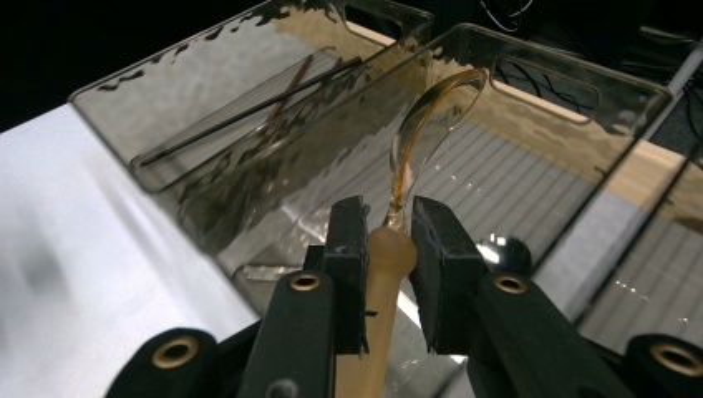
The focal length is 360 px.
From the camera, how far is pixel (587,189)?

Pixel (587,189) sits about 10.4 inches away.

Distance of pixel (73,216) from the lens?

11.9 inches.

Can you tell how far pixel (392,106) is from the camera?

Close to 11.2 inches.

